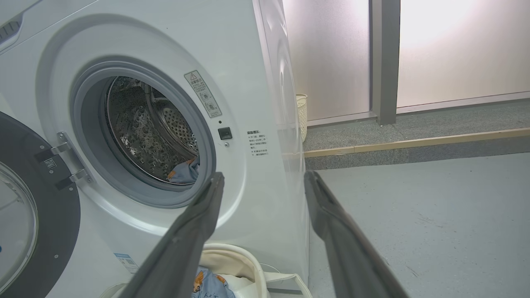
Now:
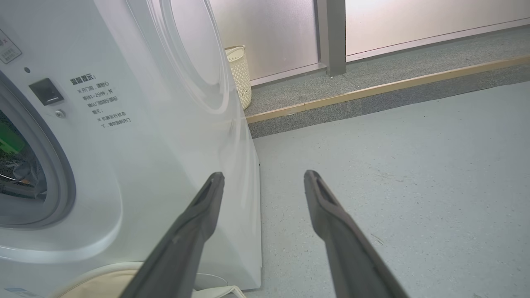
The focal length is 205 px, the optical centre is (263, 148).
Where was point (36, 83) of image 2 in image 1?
[221, 128]
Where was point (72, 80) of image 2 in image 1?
[248, 132]
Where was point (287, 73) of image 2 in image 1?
[339, 117]
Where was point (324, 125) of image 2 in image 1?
[371, 168]
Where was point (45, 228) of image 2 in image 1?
[176, 210]
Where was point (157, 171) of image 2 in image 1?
[270, 182]
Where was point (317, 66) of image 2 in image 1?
[368, 114]
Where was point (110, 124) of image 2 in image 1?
[256, 154]
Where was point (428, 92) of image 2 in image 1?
[477, 149]
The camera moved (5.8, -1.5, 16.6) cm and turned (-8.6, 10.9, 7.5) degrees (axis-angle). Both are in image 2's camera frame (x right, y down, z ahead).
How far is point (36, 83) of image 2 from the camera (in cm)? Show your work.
Same point in image 1: (221, 128)
Lens distortion: too large to triangulate
Depth by eye ≈ 17.7 cm
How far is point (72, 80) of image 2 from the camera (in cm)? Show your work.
Same point in image 1: (248, 132)
Lens distortion: too large to triangulate
Depth by eye ≈ 16.1 cm
